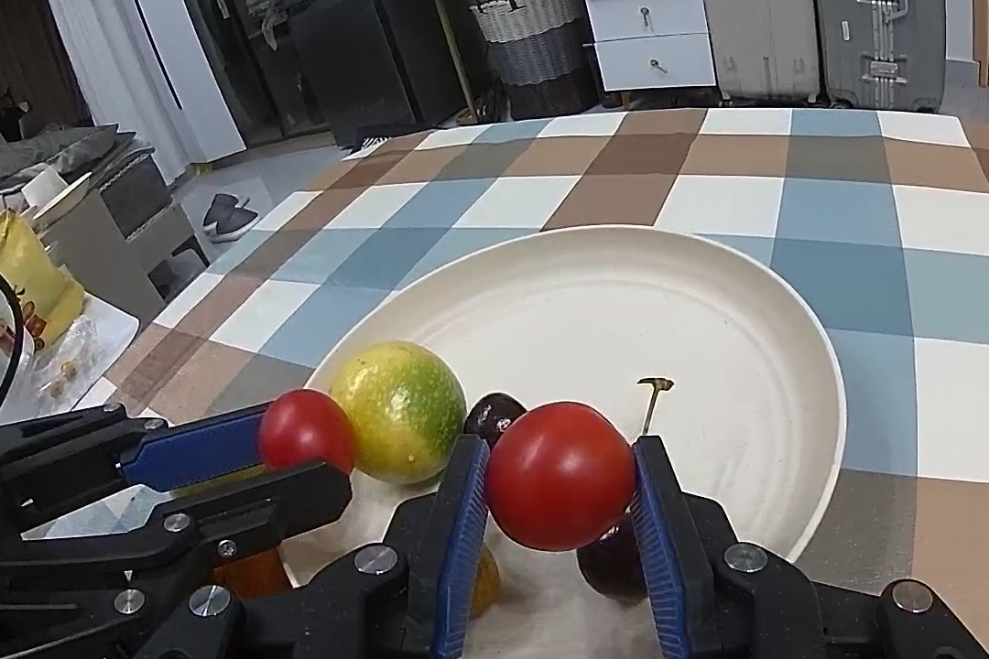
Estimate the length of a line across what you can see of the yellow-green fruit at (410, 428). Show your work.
Actual size ≈ 4.7 cm
Opposite edges: (378, 344), (429, 478)
Size in the image = sqrt((429 - 378)^2 + (478 - 344)^2) = 143 px
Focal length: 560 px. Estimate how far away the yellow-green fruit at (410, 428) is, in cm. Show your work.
Depth = focal length * actual size / size in the image = 560 * 4.7 / 143 = 18.4 cm
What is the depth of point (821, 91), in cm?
134.3
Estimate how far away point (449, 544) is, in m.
0.084
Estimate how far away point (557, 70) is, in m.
1.659
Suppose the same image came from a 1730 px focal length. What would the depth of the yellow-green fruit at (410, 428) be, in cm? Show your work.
Depth = focal length * actual size / size in the image = 1730 * 4.7 / 143 = 56.9 cm
